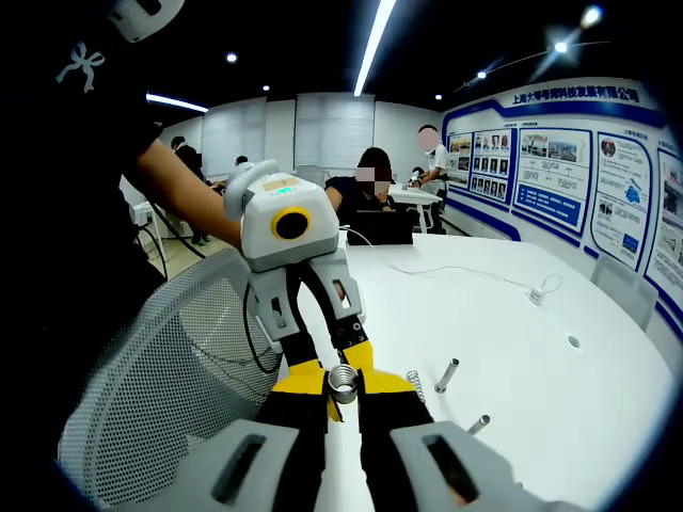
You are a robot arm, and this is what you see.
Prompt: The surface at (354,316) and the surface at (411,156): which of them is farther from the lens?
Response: The surface at (411,156) is farther.

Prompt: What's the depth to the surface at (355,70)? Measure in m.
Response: About 2.93 m.

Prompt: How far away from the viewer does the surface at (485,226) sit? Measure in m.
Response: Around 2.99 m.

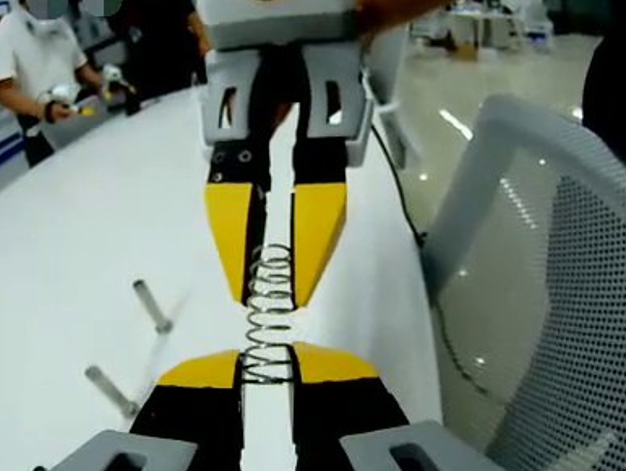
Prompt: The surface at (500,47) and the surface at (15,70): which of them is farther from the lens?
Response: The surface at (500,47) is farther.

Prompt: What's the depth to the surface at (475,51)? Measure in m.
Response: About 3.99 m.

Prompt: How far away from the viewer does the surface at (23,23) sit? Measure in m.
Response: Around 0.79 m.

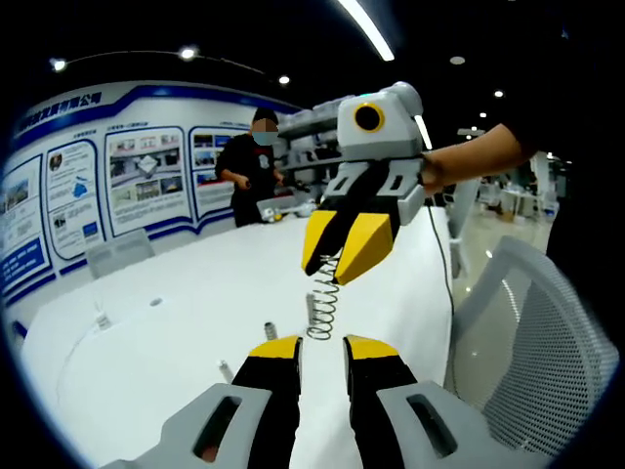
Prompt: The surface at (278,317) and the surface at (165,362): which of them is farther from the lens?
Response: The surface at (278,317) is farther.

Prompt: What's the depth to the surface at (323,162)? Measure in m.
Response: About 2.34 m.

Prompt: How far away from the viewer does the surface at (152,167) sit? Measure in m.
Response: Around 1.51 m.

